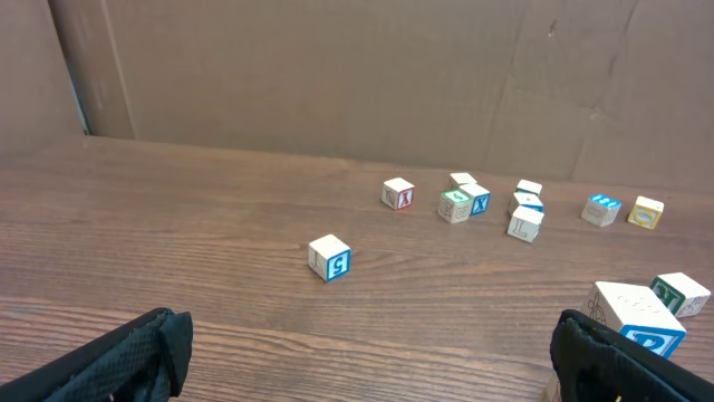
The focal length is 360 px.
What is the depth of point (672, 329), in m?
0.167
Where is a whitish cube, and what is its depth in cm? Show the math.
Position in the image: (454, 202)
Opposite edges: (451, 222), (458, 190)
Apparent size = √((458 − 451)² + (222 − 190)²) = 33 px
Physical size ≈ 4.4 cm
Depth = focal length × physical size ÷ apparent size = 360 × 4.4 ÷ 33 = 48.0 cm
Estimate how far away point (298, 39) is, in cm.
56.2
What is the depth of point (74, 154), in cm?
57.8
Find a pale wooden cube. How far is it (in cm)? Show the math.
Position in the image: (328, 251)
Opposite edges: (321, 237), (338, 276)
Apparent size = √((338 − 321)² + (276 − 237)²) = 43 px
Physical size ≈ 4.2 cm
Depth = focal length × physical size ÷ apparent size = 360 × 4.2 ÷ 43 = 35.2 cm
